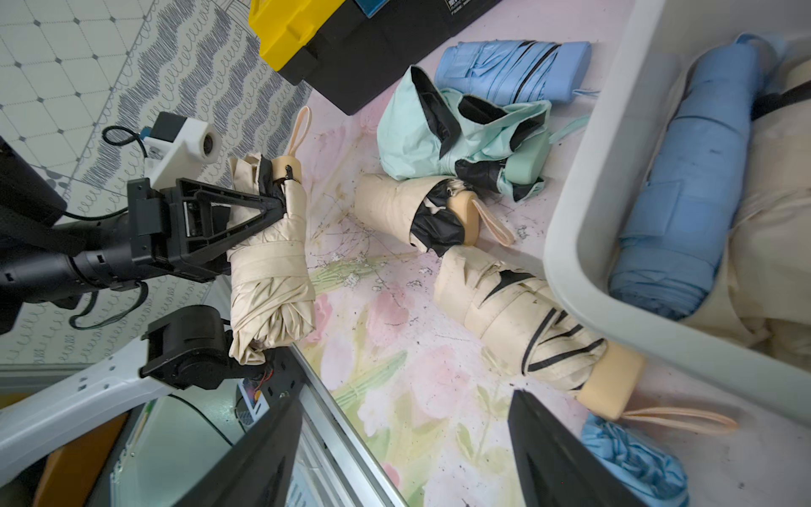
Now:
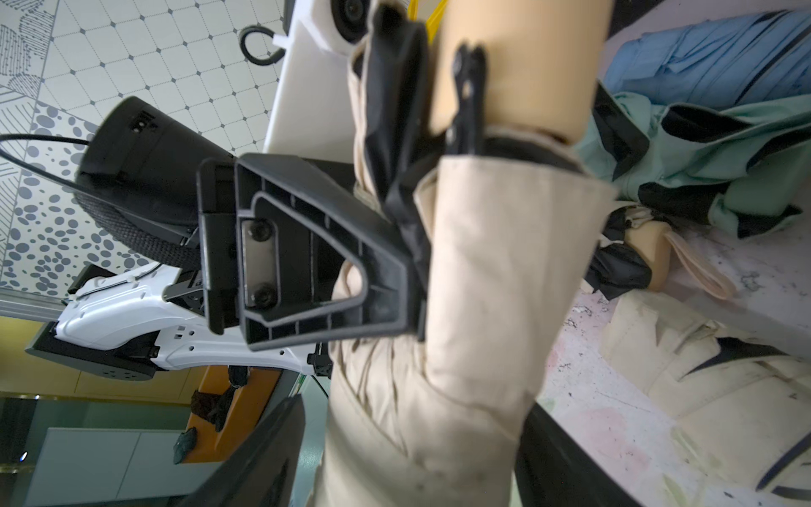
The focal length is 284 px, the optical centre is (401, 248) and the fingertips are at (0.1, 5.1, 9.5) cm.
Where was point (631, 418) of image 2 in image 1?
[458, 349]
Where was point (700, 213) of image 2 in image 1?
[492, 183]
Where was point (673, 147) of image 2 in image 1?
[473, 130]
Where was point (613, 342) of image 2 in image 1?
[441, 289]
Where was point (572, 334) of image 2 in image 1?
[419, 292]
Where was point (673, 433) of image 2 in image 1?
[482, 352]
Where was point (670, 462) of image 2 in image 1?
[481, 374]
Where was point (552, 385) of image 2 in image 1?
[405, 338]
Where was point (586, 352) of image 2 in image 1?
[428, 305]
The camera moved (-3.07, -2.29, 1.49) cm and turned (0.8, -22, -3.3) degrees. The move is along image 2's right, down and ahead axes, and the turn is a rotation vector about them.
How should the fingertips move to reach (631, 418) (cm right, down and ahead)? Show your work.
Match in image 1: (458, 349)
Lens distortion: small
Corrected for the turn = (458, 349) rotated by (-0.8, 22, 3.3) degrees = (581, 378)
Shift in x = 581 - 631 = -50 px
Pixels from centre = 581 - 401 = 180 px
Depth = (focal length * move right - pixels from centre * move ahead) / shift = (284 * (-3.07) - 180 * 1.49) / (-50) = (-871.88 - 268.2) / (-50) = -1140.08 / (-50) = 22.8 cm
Right of the camera ~ 18.5 cm
Down from the camera ~ 12.8 cm
Offset = (right, down, depth) - fingertips = (18.5, 12.8, 22.8) - (0.1, 5.1, 9.5) = (18.4, 7.7, 13.3) cm
Is that point where the fingertips would close? no
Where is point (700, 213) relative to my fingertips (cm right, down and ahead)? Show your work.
Match in image 1: (492, 183)
Lens distortion: small
Corrected for the turn = (492, 183) rotated by (-0.8, 22, 3.3) degrees = (642, 182)
Shift in x = 642 - 700 = -58 px
Pixels from centre = 642 - 401 = 241 px
Depth = (focal length * move right - pixels from centre * move ahead) / shift = (284 * (-3.07) - 241 * 1.49) / (-58) = (-871.88 - 359.09) / (-58) = -1230.97 / (-58) = 21.2 cm
Right of the camera ~ 22.4 cm
Down from the camera ~ -2.4 cm
Offset = (right, down, depth) - fingertips = (22.4, -2.4, 21.2) - (0.1, 5.1, 9.5) = (22.3, -7.5, 11.7) cm
Is that point where the fingertips would close? no
